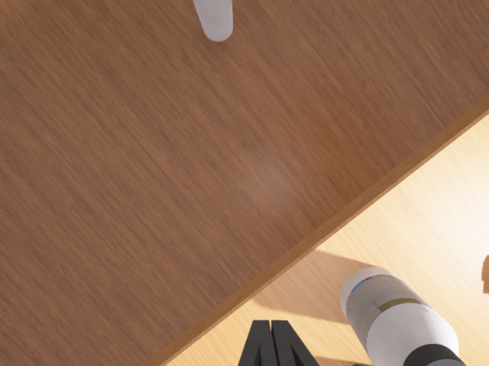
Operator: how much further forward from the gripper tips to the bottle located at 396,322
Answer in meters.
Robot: 0.093 meters
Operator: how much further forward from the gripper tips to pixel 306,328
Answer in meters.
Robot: 0.164 meters
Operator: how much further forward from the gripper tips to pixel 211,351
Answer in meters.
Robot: 0.164 meters
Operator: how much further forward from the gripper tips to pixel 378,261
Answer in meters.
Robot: 0.163 meters
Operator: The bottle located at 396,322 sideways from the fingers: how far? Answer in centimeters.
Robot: right 7.7 centimeters
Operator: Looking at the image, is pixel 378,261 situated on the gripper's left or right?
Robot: right
